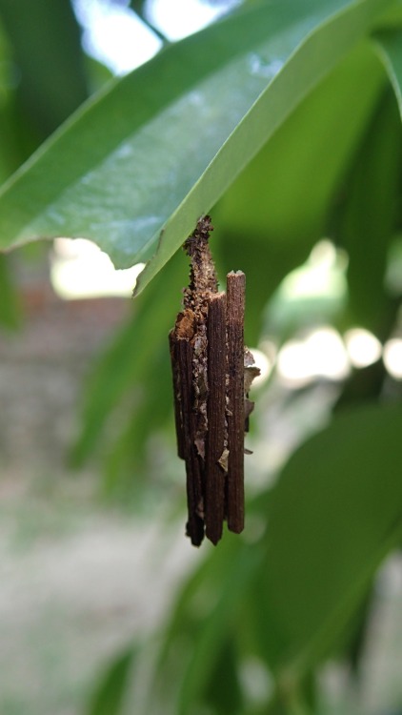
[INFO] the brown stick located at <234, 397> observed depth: 0.111 m.
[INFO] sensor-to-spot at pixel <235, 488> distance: 0.116 m.
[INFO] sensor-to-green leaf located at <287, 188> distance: 0.170 m.
